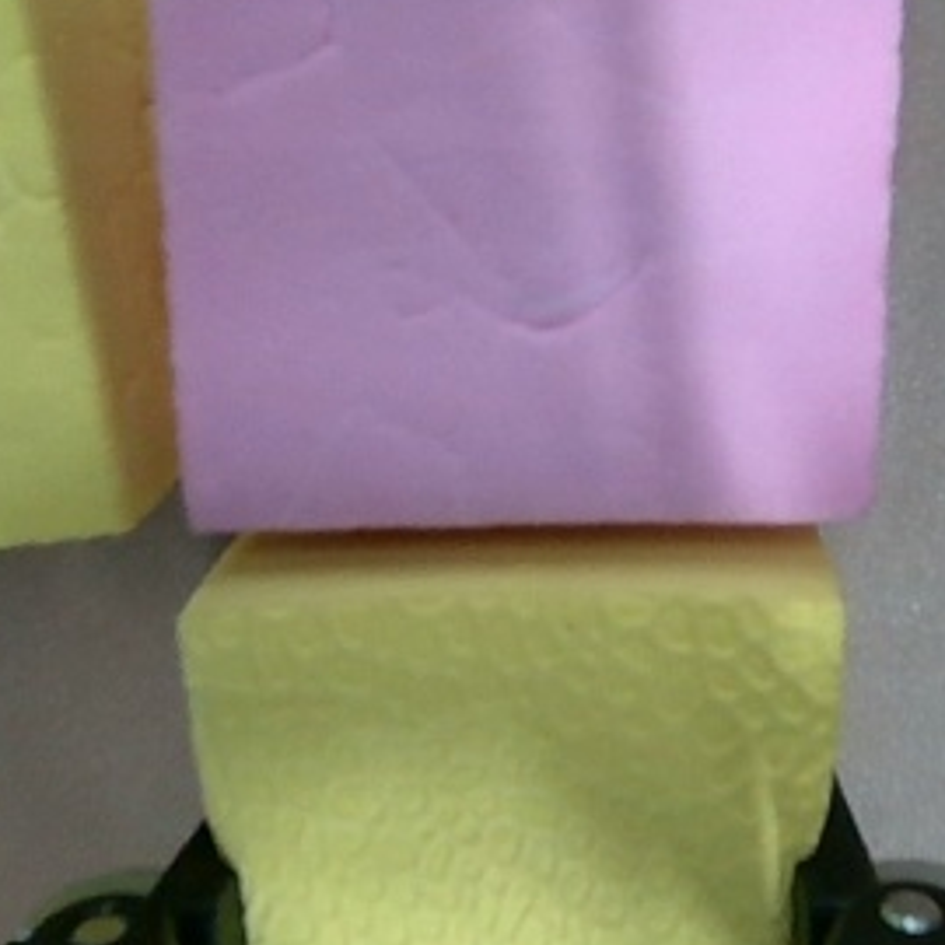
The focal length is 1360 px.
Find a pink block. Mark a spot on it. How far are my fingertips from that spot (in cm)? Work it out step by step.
Where the fingertips would meet: pixel (542, 782), depth ≈ 16.4 cm
Pink block: pixel (526, 127), depth ≈ 11.5 cm
Ahead = object depth − fingertip depth = 11.5 − 16.4 = -4.9 cm
Right of the fingertips ≈ 0.2 cm
Down from the fingertips ≈ -7.3 cm
Straight-line distance = √(ahead² + right² + down²) = √((-4.9)² + 0.2² + (-7.3)²) = 8.8 cm
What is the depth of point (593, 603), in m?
0.116
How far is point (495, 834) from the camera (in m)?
0.118
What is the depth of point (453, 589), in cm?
11.6
